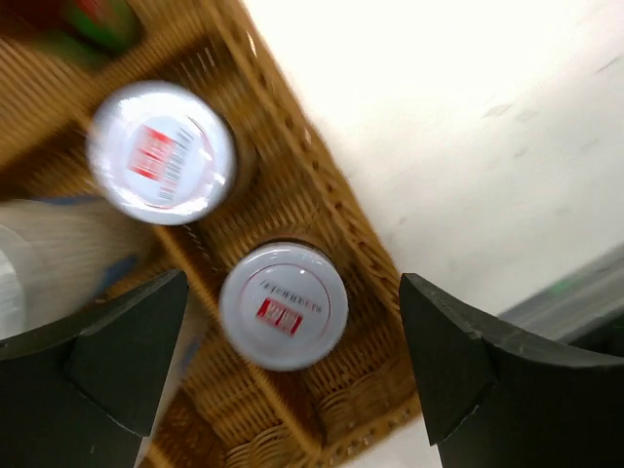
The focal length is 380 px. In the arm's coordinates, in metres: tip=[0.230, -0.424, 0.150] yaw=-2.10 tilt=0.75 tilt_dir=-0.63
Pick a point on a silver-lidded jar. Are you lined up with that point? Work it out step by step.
Silver-lidded jar: at (283, 305)
Where the gripper would land if lowered vertically: (288, 266)
Error right in the picture ≈ -0.003 m
Error up in the picture ≈ -0.019 m
Picture right, in the arm's axes = (cos(yaw), sin(yaw)) = (cos(-2.10), sin(-2.10)) = (-0.505, -0.863)
Picture up, in the arm's axes = (-sin(yaw), cos(yaw)) = (0.863, -0.505)
Move = error right × picture right + error up × picture up = -0.003 × (-0.505, -0.863) + (-0.019) × (0.863, -0.505) = (-0.015, 0.012) m
Goal = tip + move = (0.230, -0.424) + (-0.015, 0.012) = (0.215, -0.412) m
Length of the move = √((-0.015)² + 0.012²) = 0.019 m
Lined up (within 0.02 m)? 0.019 < 0.02, so yes
